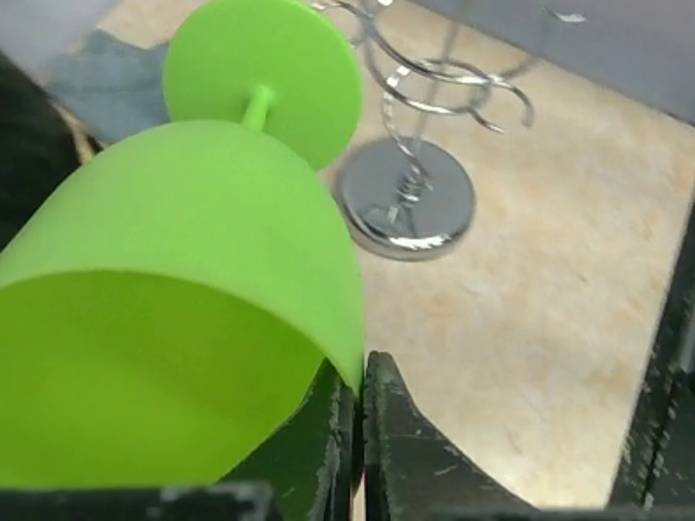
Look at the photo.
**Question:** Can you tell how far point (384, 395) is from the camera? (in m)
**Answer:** 0.115 m

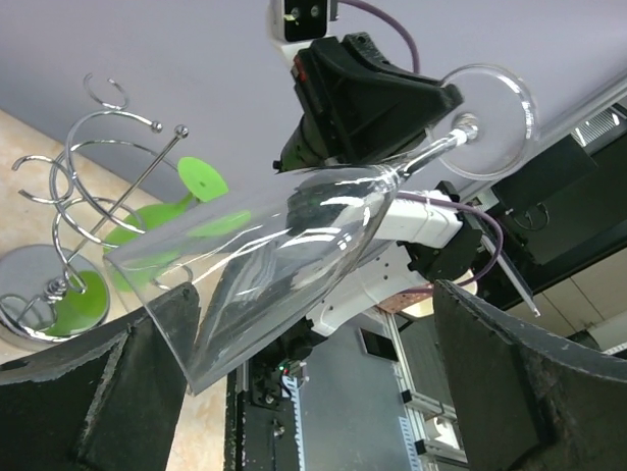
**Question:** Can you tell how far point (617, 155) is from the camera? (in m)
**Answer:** 4.049 m

